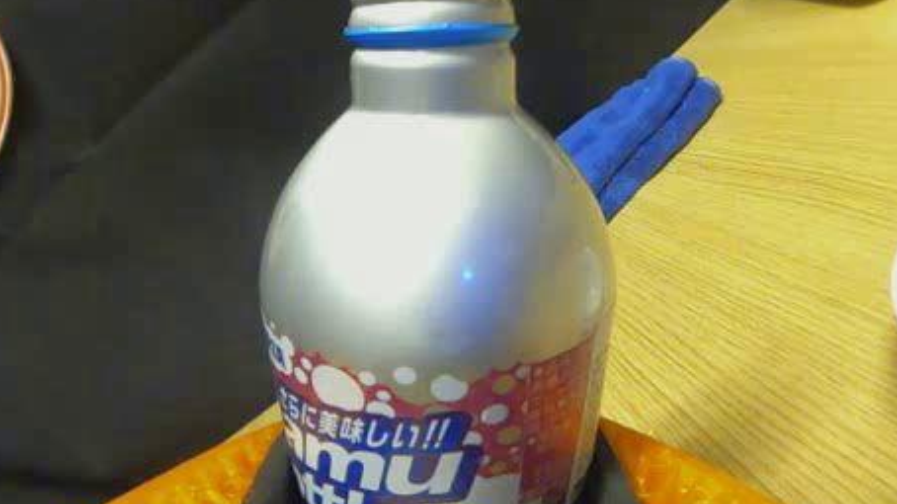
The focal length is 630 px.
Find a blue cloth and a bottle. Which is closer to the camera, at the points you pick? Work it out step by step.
Blue cloth: at (627, 137), depth: about 44.9 cm
Bottle: at (433, 252), depth: about 8.5 cm
Compare the depths: 8.5 < 44.9
Answer: bottle
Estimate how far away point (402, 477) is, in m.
0.09
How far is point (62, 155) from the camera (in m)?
0.46
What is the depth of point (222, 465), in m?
0.11
